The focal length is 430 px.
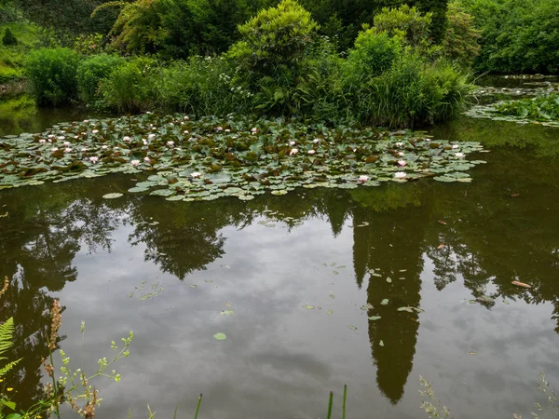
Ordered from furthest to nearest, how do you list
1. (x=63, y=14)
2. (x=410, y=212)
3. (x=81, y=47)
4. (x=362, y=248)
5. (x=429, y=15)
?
(x=63, y=14) → (x=81, y=47) → (x=429, y=15) → (x=410, y=212) → (x=362, y=248)

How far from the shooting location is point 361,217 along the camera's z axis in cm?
334

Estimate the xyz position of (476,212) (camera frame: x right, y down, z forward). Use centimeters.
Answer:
(151, 2, 333)

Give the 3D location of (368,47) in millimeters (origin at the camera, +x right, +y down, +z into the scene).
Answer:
(1425, -2604, 6965)

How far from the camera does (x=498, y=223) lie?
10.2 feet

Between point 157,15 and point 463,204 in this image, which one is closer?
point 463,204

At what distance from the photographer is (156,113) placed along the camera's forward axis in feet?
27.6

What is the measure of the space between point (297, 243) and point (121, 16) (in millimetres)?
12587

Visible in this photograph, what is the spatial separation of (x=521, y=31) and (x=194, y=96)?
13389 millimetres

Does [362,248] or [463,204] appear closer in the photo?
[362,248]

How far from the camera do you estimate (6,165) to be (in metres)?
4.69

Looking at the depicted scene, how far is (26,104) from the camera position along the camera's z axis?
12.3 metres

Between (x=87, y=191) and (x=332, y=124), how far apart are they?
13.5 feet

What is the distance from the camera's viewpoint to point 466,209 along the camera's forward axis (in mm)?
3396

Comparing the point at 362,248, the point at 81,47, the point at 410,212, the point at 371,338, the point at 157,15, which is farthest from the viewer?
the point at 81,47

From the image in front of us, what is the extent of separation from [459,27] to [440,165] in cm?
956

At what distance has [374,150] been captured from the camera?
195 inches

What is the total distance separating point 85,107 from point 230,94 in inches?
197

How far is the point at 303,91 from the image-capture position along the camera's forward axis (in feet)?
23.5

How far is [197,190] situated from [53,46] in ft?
60.7

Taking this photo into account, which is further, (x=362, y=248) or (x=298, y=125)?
(x=298, y=125)

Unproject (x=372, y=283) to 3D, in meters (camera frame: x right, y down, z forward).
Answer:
(0.51, 0.41, 2.41)

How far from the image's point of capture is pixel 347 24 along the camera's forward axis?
9945mm
